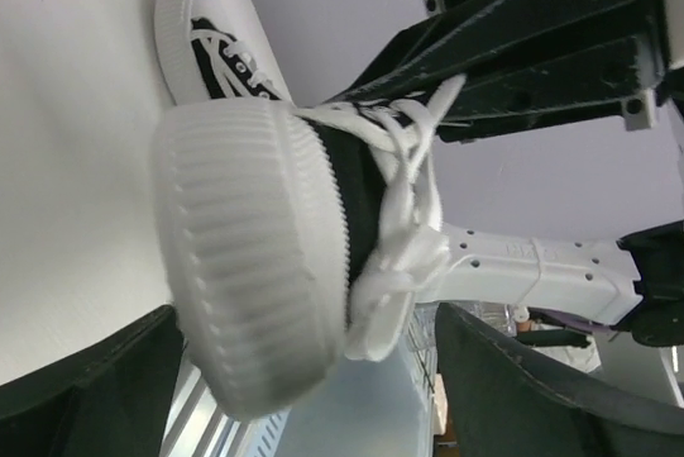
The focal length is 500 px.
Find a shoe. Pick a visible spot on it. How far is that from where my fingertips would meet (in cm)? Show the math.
Where the fingertips would meet: at (306, 316), depth: about 14.9 cm
Shoe: at (205, 65), depth: about 39.2 cm
Ahead = object depth - fingertip depth = 39.2 - 14.9 = 24.3 cm
Right of the fingertips: about -7.9 cm
Down from the fingertips: about -16.8 cm
Straight-line distance = sqrt(ahead^2 + right^2 + down^2) = sqrt(24.3^2 + (-7.9)^2 + (-16.8)^2) = 30.6 cm
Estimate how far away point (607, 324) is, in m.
0.45
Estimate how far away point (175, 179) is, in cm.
10.6
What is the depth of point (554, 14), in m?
0.18
